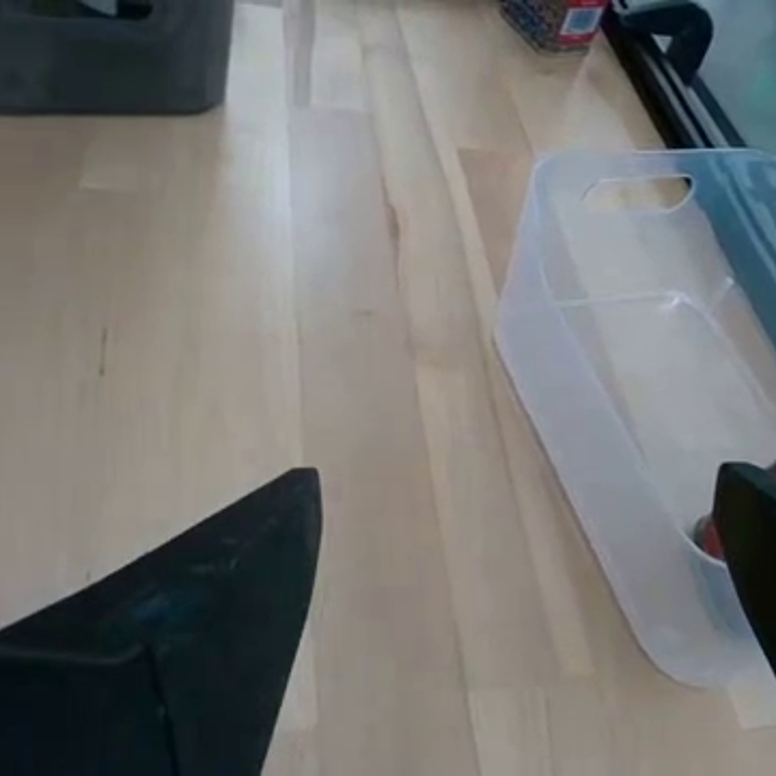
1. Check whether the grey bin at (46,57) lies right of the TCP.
No
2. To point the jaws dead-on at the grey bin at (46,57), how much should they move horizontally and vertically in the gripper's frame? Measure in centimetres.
18.5 cm to the left / 8.4 cm up
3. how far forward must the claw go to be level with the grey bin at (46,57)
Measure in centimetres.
23.9 cm
